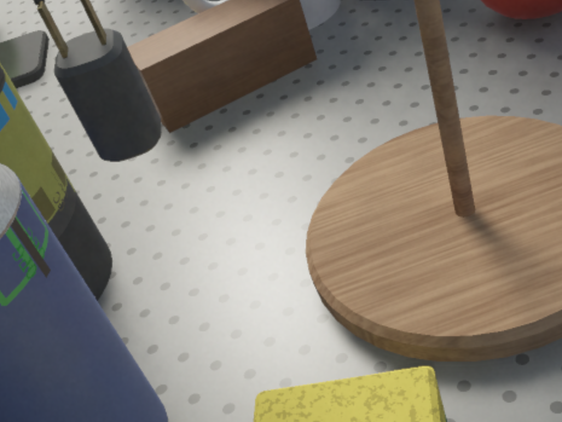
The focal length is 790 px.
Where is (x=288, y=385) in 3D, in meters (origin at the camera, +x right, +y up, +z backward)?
(0.003, -0.066, -0.303)

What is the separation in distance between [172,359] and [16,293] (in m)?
0.117

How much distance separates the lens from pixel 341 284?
1.032ft

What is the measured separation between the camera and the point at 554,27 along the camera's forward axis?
17.28 inches

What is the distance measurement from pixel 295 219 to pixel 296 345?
0.078 metres

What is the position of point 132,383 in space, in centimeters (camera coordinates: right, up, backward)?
(-5.1, -5.9, -27.5)

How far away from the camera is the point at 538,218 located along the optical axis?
31.0 centimetres

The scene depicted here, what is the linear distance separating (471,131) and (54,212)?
19.0 cm

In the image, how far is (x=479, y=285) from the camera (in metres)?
0.293

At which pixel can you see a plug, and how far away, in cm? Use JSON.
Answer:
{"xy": [104, 88], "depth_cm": 24.9}

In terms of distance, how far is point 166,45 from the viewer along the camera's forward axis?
0.457 metres

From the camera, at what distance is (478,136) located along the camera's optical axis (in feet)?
1.185

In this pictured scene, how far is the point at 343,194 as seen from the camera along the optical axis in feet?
1.173

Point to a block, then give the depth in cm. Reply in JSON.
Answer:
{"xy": [224, 53], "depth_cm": 45.8}

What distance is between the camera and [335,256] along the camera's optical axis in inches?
12.91
